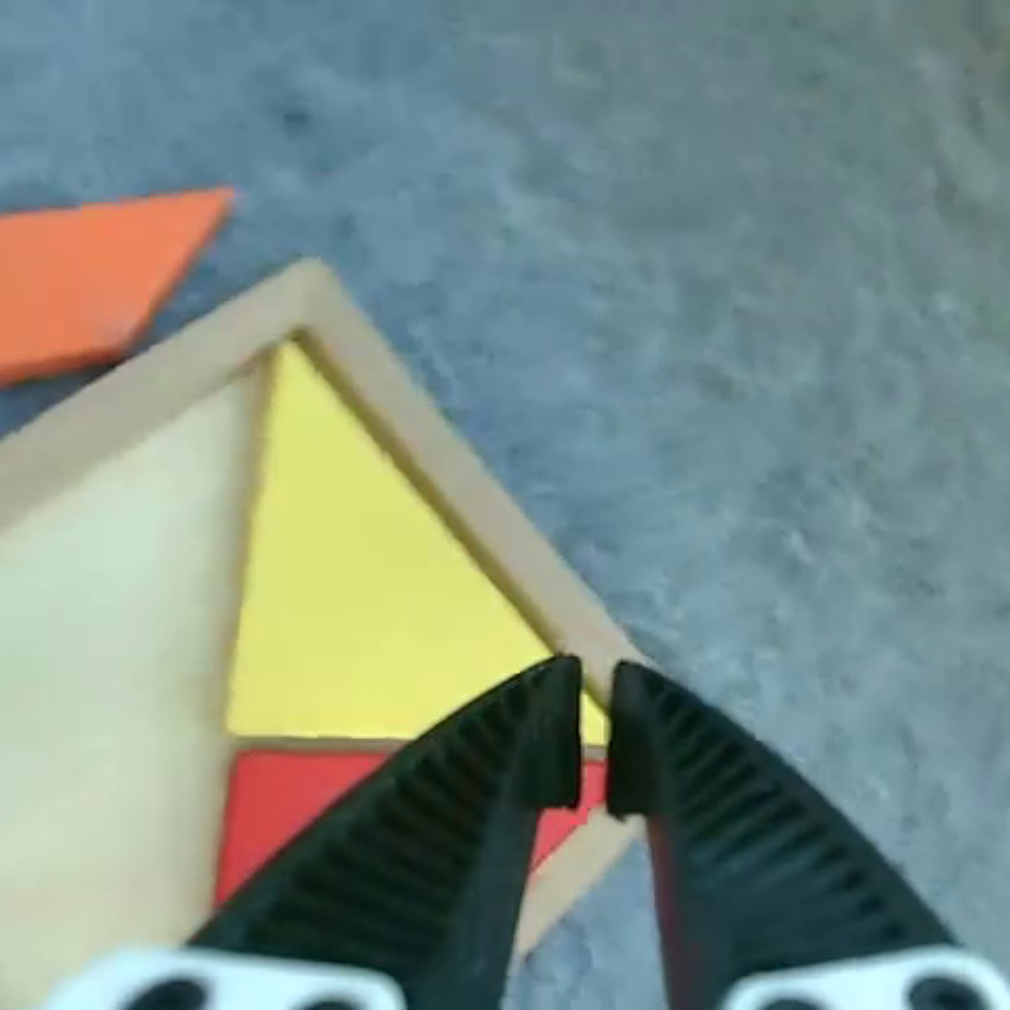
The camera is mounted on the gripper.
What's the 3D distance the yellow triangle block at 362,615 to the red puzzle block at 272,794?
~3.2 cm.
